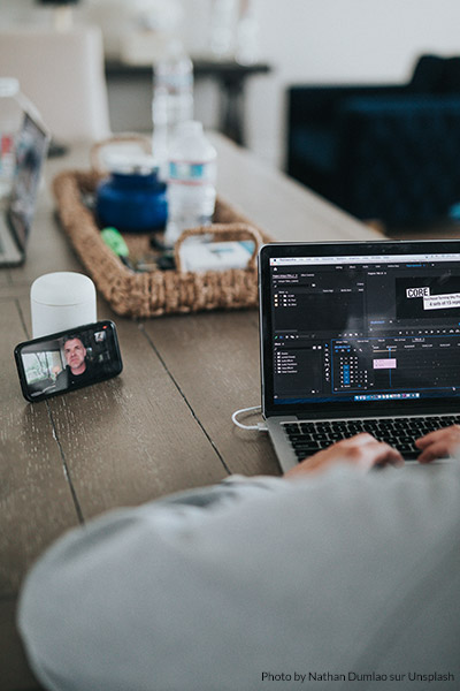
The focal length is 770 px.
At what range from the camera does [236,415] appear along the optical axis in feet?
3.40

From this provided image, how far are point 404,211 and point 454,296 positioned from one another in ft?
9.67

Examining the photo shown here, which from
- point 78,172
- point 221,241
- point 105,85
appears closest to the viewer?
point 221,241

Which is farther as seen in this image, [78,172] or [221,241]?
[78,172]

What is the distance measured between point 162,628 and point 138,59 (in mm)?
4307

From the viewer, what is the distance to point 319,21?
5.04 metres

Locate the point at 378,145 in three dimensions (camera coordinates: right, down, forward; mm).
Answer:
(697, -933, 3594)

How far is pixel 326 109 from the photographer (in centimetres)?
432

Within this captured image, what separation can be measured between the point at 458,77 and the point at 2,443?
3.57 metres

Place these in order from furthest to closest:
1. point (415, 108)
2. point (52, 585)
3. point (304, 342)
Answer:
point (415, 108) → point (304, 342) → point (52, 585)

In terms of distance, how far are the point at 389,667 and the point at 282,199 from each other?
1546 millimetres

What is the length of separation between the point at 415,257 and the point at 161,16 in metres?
3.86

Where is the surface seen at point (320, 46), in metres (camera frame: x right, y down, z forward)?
(0.60, -1.99, 5.13)

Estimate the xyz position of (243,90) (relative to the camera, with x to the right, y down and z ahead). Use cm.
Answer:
(8, -159, 480)

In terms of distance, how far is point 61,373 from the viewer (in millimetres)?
1058

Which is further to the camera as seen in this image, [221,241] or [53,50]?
[53,50]

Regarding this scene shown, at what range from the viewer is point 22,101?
7.61 feet

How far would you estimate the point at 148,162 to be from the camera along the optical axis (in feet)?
6.04

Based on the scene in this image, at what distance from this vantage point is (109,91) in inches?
187

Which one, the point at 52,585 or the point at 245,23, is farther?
the point at 245,23

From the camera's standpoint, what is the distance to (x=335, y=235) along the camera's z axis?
178cm

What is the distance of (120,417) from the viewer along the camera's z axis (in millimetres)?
1023

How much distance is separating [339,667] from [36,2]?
444 cm
